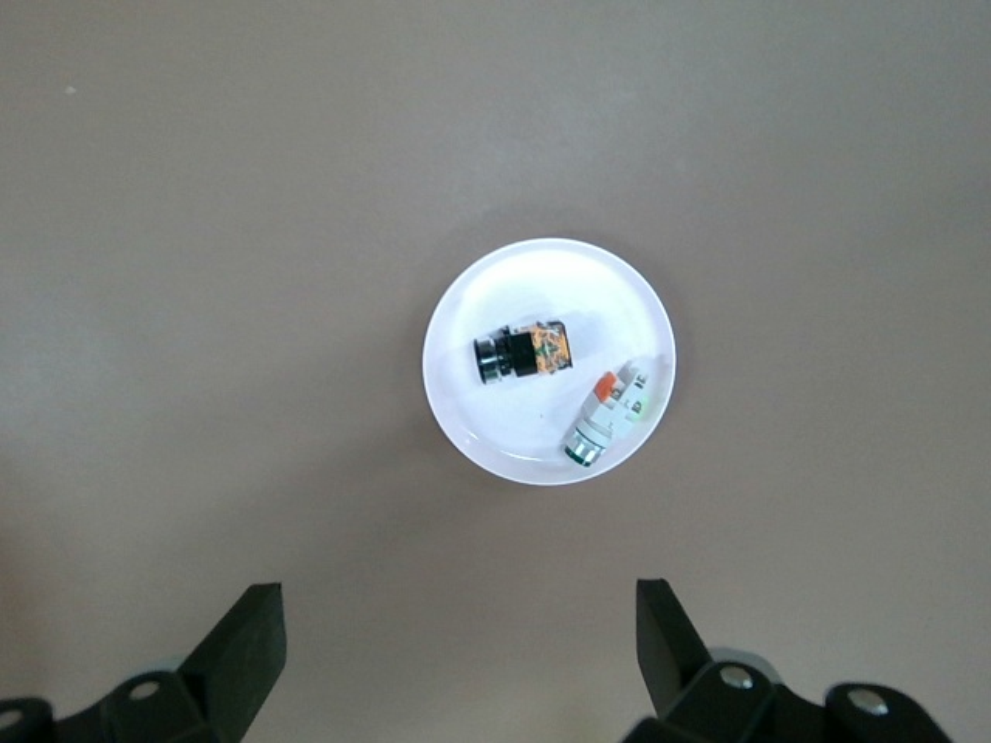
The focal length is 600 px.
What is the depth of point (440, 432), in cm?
47.1
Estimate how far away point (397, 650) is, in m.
0.515
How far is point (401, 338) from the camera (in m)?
0.455
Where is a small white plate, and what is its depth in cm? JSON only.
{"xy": [511, 424], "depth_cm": 46.4}
